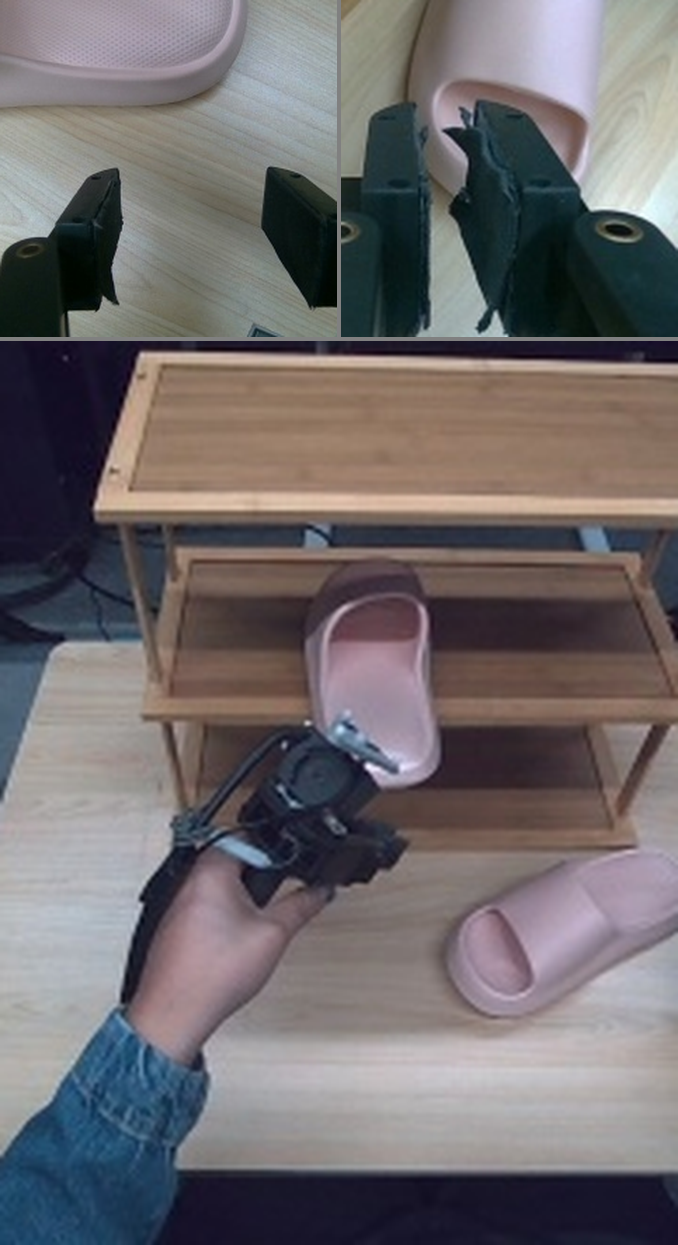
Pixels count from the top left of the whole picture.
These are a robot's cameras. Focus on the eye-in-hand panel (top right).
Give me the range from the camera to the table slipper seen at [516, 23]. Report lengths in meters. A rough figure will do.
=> 0.28 meters
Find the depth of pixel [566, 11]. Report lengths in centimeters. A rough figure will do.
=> 28 centimeters
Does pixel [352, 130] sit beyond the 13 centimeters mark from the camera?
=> Yep
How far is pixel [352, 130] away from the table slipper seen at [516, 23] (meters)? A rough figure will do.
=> 0.11 meters
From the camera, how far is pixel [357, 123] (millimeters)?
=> 312 millimeters
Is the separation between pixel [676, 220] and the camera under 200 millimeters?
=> Nope
